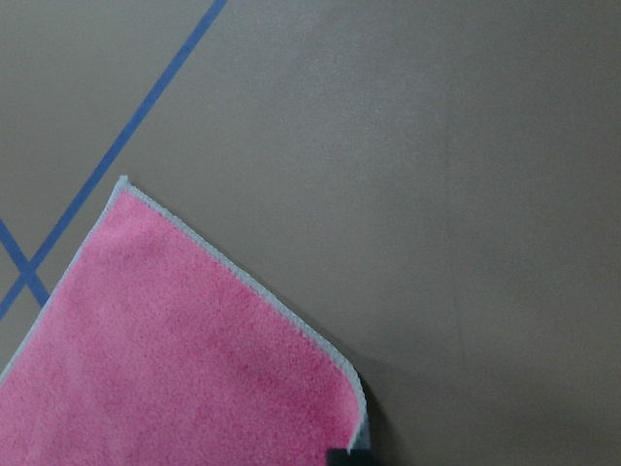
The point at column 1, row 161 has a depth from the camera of 353 mm.
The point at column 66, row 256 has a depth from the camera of 296 mm.
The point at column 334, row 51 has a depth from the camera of 243 mm.
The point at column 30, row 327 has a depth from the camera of 296 mm.
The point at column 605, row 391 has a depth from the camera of 161 mm.
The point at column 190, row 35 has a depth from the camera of 294 mm.
